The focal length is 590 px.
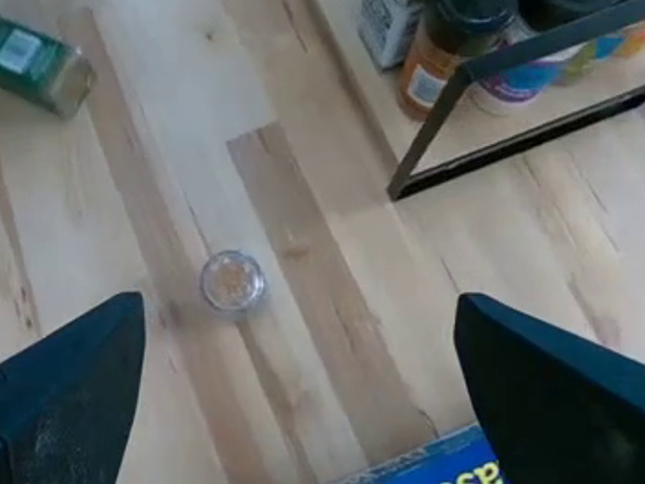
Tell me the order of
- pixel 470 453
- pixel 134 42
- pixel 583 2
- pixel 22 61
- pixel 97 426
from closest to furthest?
pixel 97 426, pixel 583 2, pixel 470 453, pixel 22 61, pixel 134 42

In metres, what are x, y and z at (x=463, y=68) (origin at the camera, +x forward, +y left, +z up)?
(0.263, -0.060, 0.075)

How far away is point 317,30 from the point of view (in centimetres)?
46.6

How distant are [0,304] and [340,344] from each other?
9.51 inches

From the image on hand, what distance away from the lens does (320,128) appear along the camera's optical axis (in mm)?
446

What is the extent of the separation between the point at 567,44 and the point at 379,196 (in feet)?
0.614

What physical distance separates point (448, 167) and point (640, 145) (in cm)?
15.8

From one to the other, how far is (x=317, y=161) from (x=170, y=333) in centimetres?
16.3

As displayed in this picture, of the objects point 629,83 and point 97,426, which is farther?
point 629,83

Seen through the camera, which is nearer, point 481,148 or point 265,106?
point 481,148

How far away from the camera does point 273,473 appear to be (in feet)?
1.263

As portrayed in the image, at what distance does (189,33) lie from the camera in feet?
1.506

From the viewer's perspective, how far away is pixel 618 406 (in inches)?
2.82

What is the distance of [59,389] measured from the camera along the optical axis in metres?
0.067

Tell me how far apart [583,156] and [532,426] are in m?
0.410

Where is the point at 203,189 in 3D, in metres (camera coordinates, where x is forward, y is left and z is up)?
(0.429, 0.088, 0.039)

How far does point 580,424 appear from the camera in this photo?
0.078 m

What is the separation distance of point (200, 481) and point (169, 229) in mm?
171

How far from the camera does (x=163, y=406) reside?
390mm

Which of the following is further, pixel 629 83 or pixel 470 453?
pixel 629 83

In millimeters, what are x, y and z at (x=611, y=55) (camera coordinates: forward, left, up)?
(412, -189, 124)

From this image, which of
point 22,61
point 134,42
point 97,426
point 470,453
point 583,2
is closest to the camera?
point 97,426

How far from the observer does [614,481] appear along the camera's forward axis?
7.3 centimetres
